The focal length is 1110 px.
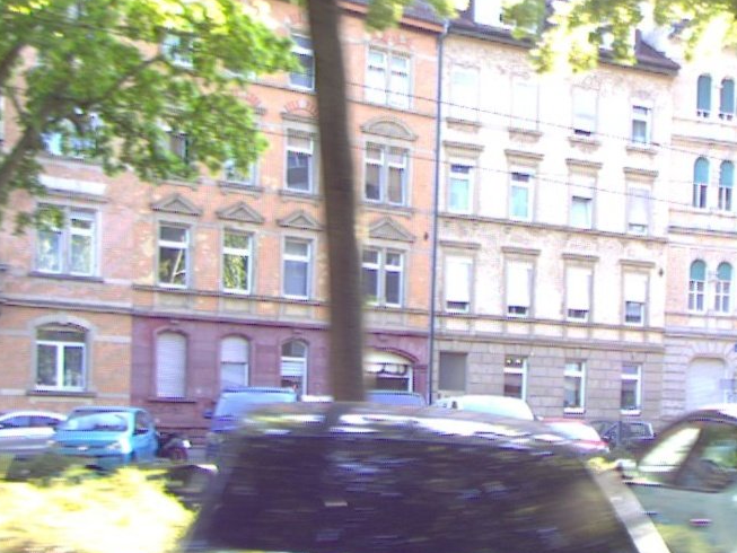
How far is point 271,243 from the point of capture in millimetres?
39312

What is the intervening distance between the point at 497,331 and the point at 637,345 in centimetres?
683

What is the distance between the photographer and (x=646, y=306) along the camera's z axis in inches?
1838

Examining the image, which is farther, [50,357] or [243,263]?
[243,263]

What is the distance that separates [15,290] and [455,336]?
1647cm

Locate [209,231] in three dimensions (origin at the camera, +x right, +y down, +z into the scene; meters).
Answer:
(-5.35, -1.38, 38.23)

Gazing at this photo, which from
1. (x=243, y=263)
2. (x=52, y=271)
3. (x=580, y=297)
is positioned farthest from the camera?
(x=580, y=297)

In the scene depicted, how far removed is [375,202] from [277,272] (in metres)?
4.76

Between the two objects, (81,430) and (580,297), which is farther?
(580,297)

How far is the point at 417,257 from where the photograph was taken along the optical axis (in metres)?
42.3

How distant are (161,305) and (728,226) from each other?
82.4 ft

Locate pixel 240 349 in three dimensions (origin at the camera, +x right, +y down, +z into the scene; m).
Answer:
(-4.41, 2.43, 38.61)

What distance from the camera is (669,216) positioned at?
47.6 metres

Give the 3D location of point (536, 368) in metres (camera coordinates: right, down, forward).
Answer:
(6.78, 3.53, 44.32)

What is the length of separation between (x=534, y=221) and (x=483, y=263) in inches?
110

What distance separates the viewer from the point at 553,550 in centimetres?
304

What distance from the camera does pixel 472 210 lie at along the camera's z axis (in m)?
43.5

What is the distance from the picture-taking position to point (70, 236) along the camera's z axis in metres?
36.4

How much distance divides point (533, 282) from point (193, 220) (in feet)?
46.5

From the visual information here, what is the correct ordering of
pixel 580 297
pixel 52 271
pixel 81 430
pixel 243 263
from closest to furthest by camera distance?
pixel 81 430, pixel 52 271, pixel 243 263, pixel 580 297

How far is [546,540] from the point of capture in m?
3.11

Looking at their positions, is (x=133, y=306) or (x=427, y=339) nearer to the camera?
(x=133, y=306)

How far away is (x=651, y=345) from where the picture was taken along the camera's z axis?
46.6 meters
